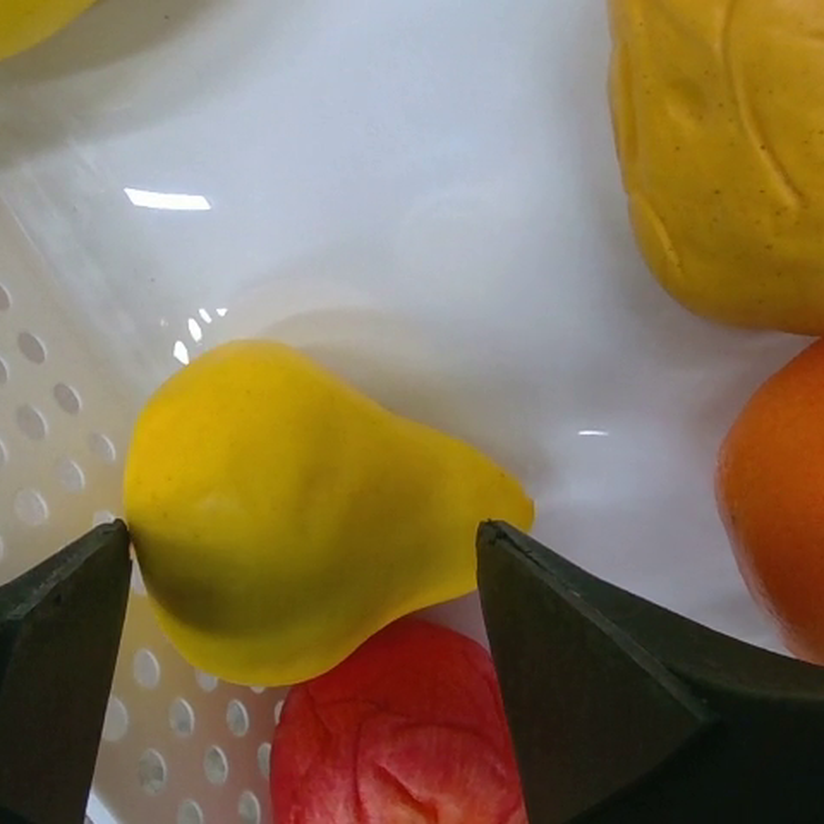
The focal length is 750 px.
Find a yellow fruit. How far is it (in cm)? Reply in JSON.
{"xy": [311, 505], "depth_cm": 13.6}
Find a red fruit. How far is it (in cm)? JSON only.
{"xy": [392, 739], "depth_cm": 15.4}
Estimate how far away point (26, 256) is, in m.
0.188
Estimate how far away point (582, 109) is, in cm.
15.5
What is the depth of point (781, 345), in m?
0.163
